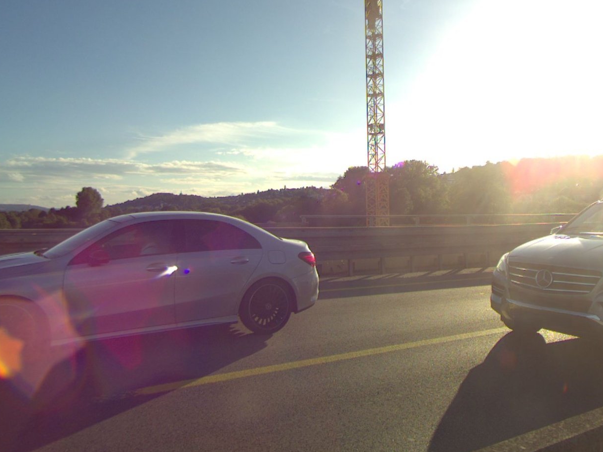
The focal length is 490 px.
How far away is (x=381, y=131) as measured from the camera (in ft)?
207

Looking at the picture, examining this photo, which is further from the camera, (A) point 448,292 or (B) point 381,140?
(B) point 381,140

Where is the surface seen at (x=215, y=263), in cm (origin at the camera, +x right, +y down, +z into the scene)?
(-98, 41, 556)

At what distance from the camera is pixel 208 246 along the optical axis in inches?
231

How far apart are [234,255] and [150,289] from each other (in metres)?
1.01

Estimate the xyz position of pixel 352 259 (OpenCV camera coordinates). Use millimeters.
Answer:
(688, 434, 6548)

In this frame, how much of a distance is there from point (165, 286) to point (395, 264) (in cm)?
916

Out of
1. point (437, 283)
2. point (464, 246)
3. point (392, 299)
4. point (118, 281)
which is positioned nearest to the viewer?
point (118, 281)

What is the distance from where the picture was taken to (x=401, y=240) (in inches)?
490

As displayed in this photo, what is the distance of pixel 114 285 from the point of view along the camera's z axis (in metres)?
5.05

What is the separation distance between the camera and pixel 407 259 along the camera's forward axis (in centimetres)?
1287

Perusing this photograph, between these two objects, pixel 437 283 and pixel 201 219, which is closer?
pixel 201 219

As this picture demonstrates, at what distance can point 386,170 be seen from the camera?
6306 centimetres

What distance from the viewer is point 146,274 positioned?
5199 millimetres

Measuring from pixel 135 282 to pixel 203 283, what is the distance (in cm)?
72

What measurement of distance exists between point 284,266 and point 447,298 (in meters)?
3.53

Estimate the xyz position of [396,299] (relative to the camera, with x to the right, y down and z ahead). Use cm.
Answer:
(158, 117, 811)

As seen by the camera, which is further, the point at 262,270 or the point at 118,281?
the point at 262,270

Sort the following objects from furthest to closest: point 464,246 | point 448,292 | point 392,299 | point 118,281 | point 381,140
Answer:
point 381,140, point 464,246, point 448,292, point 392,299, point 118,281

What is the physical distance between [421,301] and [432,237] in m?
5.35

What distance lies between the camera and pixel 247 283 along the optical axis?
5787 millimetres

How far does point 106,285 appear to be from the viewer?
16.3 ft

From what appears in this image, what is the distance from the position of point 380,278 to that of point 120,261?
21.8 feet
